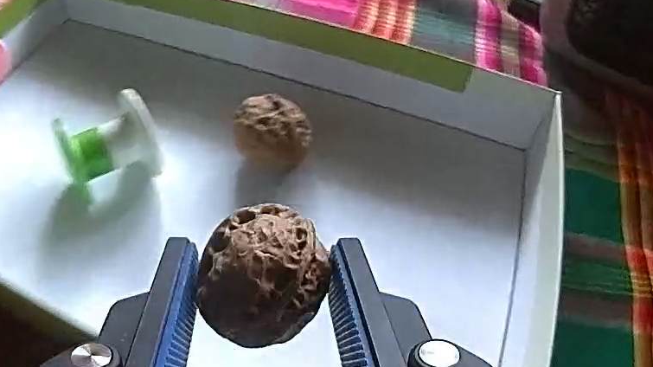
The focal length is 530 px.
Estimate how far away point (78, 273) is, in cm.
17.0
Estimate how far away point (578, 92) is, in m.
0.239
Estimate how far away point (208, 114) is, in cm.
22.2
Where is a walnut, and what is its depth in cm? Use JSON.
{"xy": [263, 267], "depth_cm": 10.4}
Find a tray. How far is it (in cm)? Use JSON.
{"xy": [436, 158], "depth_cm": 20.6}
